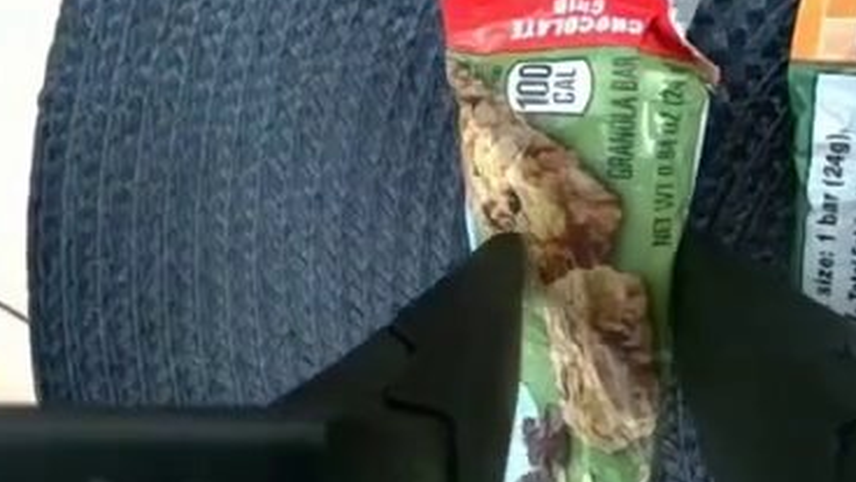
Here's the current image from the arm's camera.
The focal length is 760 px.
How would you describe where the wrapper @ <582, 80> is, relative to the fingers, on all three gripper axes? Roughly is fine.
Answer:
left 4 millimeters, up 30 millimeters and back 5 millimeters
